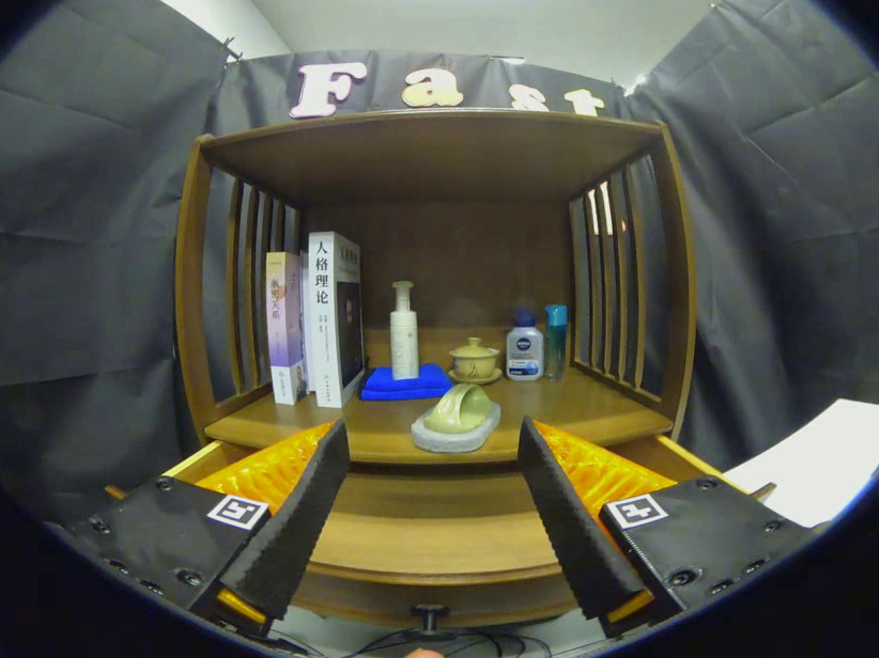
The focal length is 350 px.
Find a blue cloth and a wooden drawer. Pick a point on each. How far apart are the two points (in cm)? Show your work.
Blue cloth: pixel (425, 387), depth: about 48.9 cm
Wooden drawer: pixel (434, 533), depth: about 28.4 cm
Gap across the image: about 13.7 cm
Depth gap = 48.9 - 28.4 = 20.5 cm
Distance = sqrt(gap across the image^2 + depth gap^2) = sqrt(13.7^2 + 20.5^2) = 24.7 cm
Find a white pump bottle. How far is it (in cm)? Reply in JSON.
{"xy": [401, 317], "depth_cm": 55.1}
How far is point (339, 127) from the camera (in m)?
0.326
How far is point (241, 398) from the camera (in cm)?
39.9
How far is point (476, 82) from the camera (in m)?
1.296
